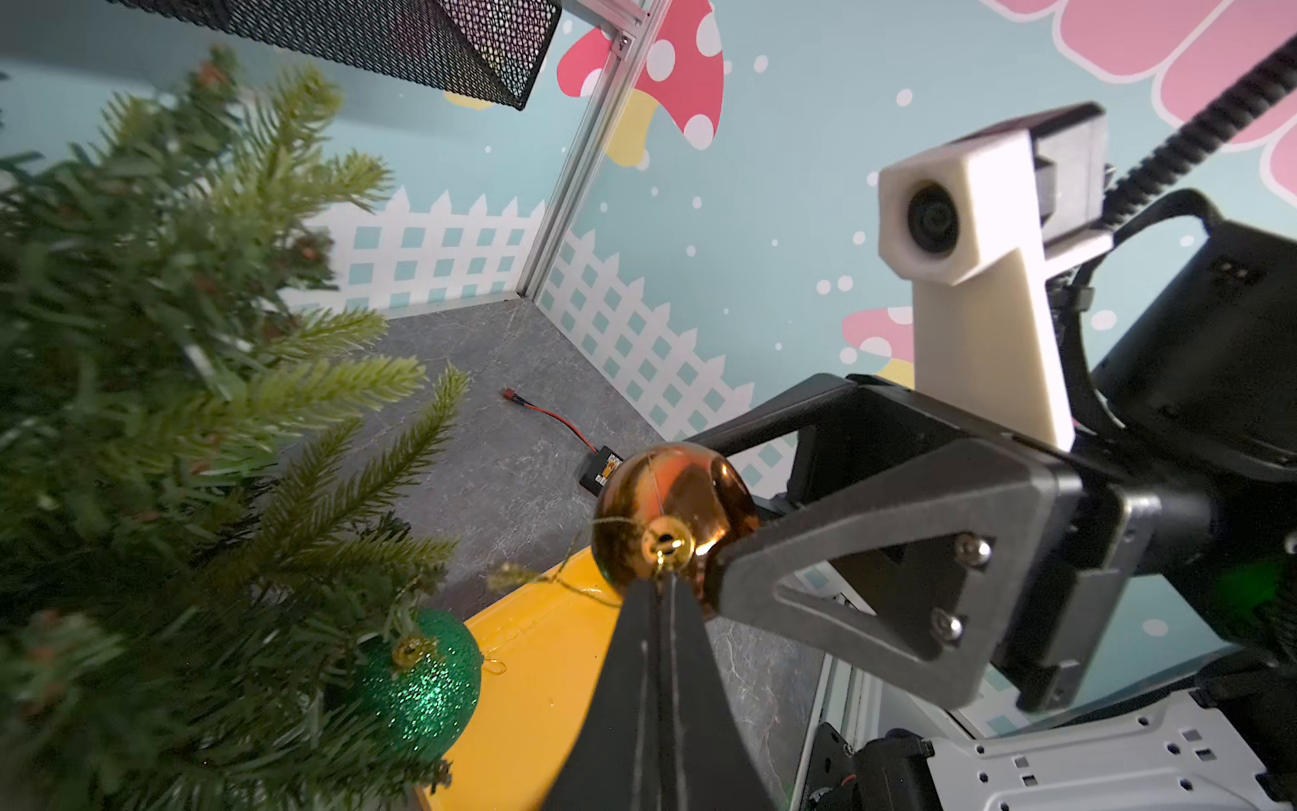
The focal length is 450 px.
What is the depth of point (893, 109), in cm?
52.8
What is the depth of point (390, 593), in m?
0.139
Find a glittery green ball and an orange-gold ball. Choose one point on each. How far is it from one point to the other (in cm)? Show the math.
Glittery green ball: pixel (425, 697), depth ≈ 16.8 cm
Orange-gold ball: pixel (673, 511), depth ≈ 11.4 cm
Gap across the image ≈ 11.8 cm
Depth gap = 16.8 − 11.4 = 5.4 cm
Straight-line distance = √(gap across the image² + depth gap²) = √(11.8² + 5.4²) = 13.0 cm
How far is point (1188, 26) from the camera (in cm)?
40.6
